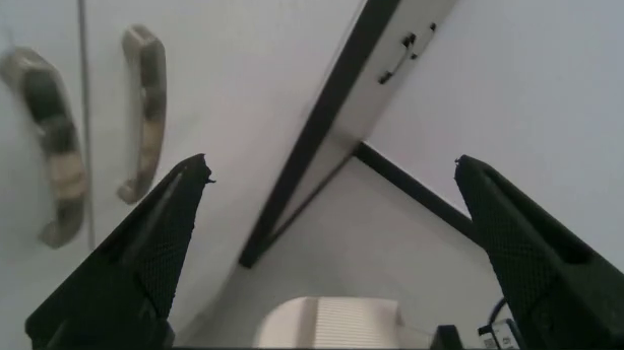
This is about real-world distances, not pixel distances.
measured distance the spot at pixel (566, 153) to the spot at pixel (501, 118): 174 millimeters
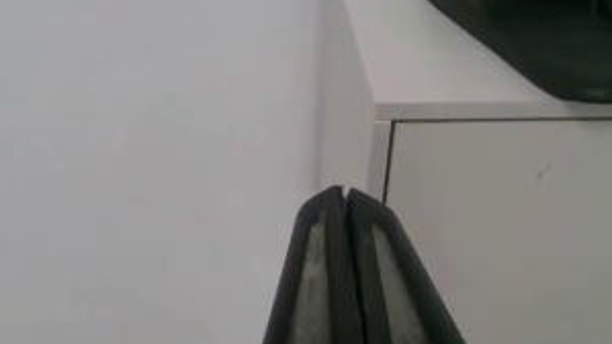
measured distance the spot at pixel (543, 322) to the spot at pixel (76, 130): 385 millimeters
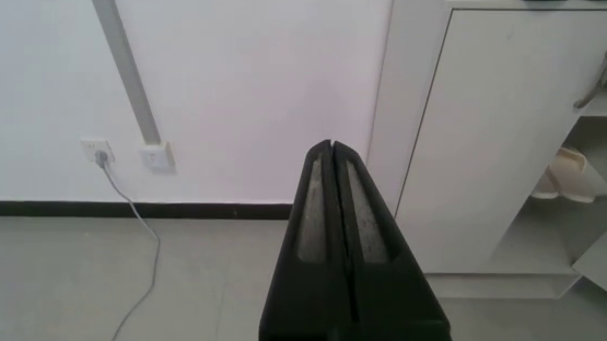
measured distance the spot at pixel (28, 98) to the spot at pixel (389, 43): 705 millimeters
